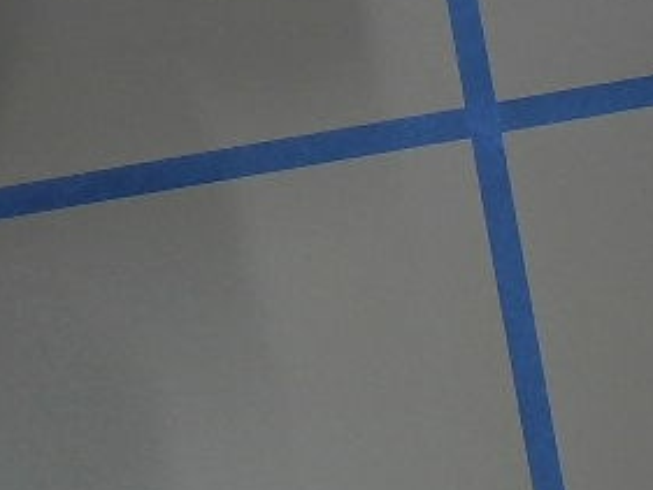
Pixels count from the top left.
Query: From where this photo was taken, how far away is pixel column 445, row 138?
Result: 0.342 m
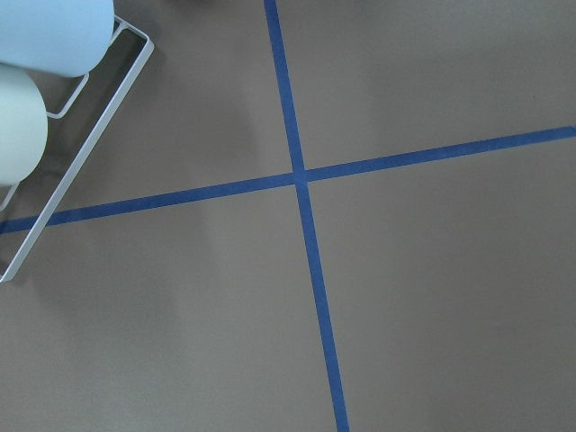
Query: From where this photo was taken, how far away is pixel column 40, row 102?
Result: 0.244 m
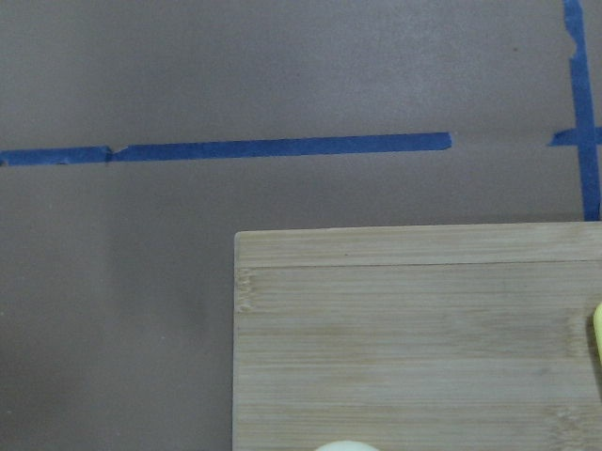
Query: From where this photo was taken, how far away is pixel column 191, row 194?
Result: 0.251 m
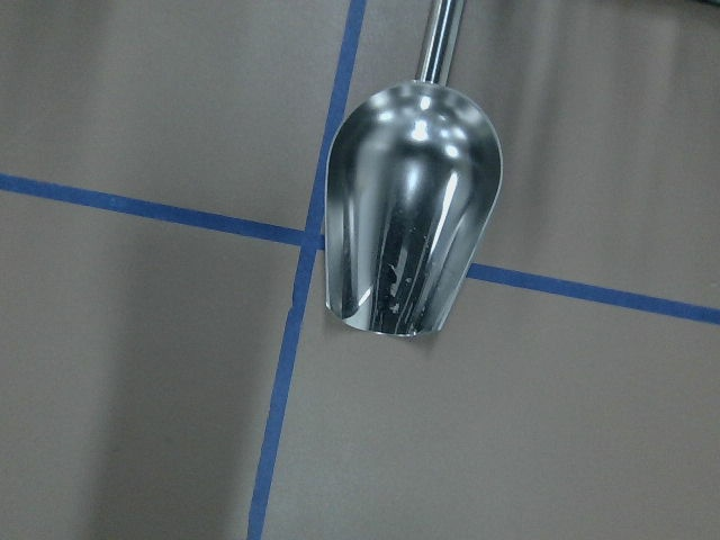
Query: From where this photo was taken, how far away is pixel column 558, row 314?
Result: 0.331 m
